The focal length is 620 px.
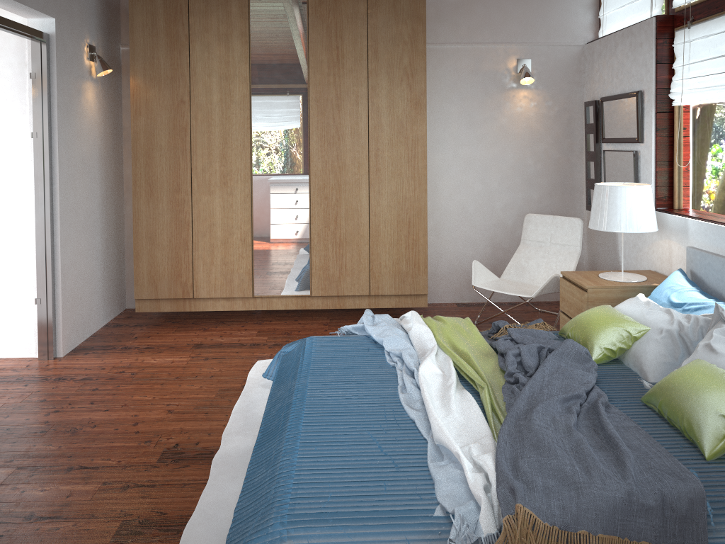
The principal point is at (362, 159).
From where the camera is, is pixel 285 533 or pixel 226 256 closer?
pixel 285 533

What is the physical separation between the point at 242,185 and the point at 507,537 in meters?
3.33

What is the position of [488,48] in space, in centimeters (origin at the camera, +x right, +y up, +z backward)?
(106, 94, -523)

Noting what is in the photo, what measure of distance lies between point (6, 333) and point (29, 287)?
33 cm

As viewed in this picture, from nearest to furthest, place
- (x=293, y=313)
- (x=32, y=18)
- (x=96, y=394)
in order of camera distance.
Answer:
(x=96, y=394) < (x=32, y=18) < (x=293, y=313)

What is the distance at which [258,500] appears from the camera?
194cm

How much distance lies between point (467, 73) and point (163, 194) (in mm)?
2649

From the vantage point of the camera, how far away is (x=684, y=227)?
12.3ft

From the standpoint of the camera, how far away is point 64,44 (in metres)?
4.09

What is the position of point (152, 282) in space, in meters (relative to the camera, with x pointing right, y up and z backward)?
(-1.56, -0.91, -4.60)

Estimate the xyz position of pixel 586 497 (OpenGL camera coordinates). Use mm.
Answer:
(607, -914, -1672)

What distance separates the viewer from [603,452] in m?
1.90

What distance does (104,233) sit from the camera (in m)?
4.74

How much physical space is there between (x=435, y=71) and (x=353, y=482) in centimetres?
378

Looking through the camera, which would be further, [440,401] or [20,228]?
[20,228]

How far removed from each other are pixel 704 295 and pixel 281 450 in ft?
7.82

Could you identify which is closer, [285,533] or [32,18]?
[285,533]

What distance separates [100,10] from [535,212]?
152 inches

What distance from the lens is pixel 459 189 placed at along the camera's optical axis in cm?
526

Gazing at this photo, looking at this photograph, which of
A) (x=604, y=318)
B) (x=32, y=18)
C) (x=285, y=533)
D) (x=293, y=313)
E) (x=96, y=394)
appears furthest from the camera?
(x=293, y=313)

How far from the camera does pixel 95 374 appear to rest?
12.2ft

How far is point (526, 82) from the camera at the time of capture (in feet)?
17.1

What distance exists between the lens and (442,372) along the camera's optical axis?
276 cm
